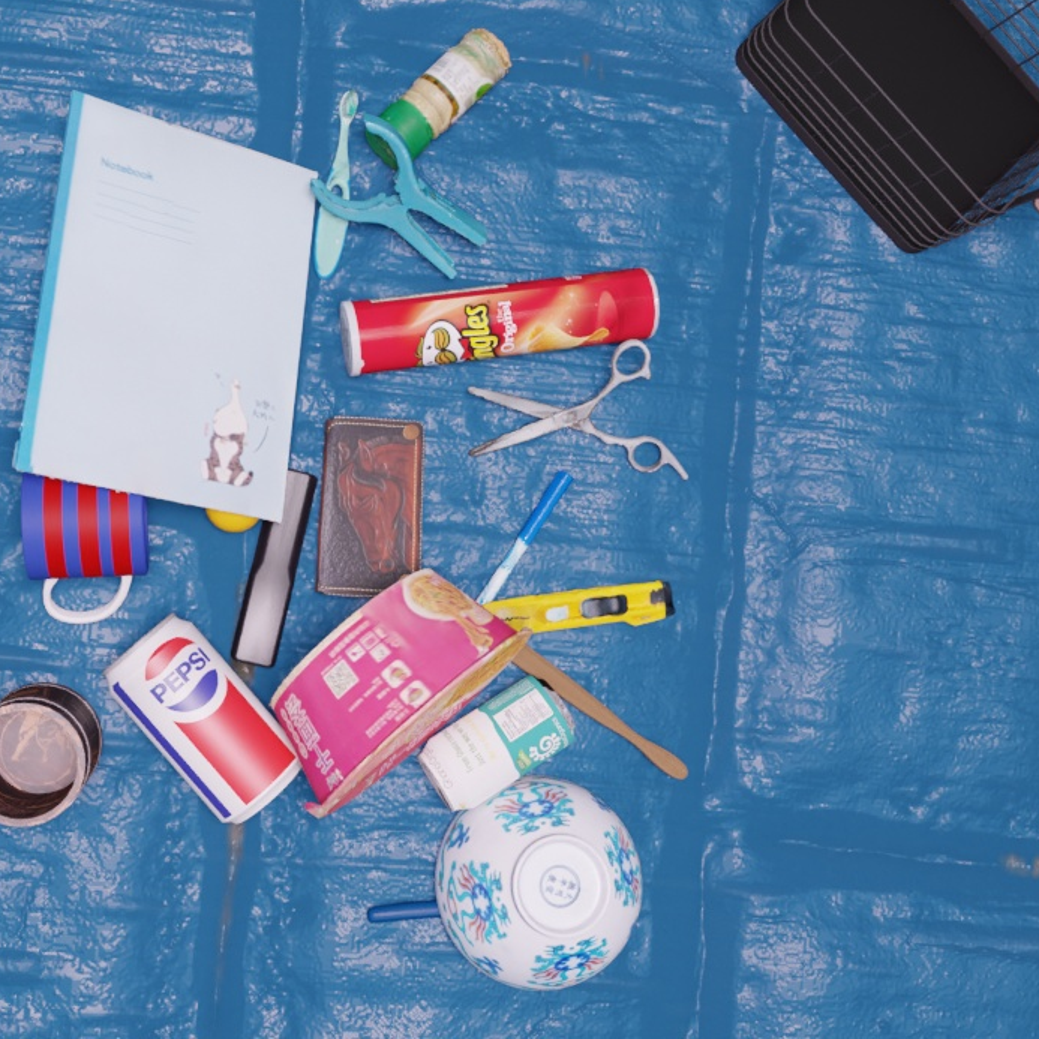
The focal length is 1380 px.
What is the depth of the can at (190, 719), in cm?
90.7
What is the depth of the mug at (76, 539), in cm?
90.7
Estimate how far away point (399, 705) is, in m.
0.84
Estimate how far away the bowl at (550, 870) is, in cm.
91.6
